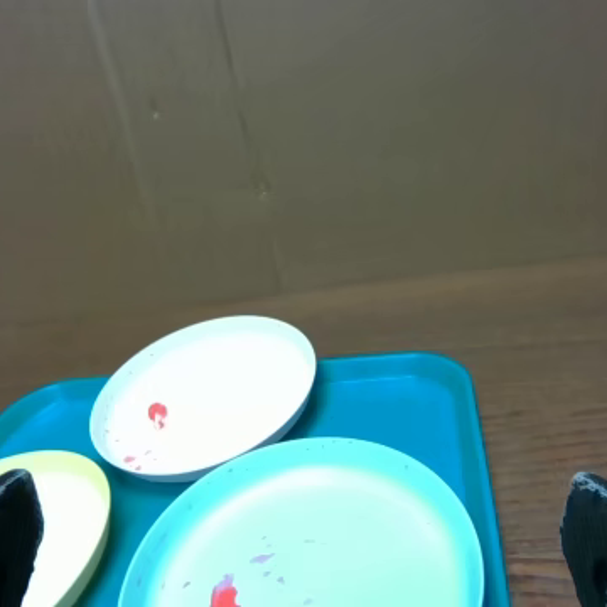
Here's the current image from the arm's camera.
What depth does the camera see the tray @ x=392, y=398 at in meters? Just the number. 0.423
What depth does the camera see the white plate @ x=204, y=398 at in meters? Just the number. 0.468
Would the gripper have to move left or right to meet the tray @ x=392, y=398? right
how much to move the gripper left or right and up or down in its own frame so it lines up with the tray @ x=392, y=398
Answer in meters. right: 0.070, down: 0.173
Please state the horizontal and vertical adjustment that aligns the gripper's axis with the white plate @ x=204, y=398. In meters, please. left: 0.082, down: 0.199
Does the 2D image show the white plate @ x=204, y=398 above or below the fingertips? above
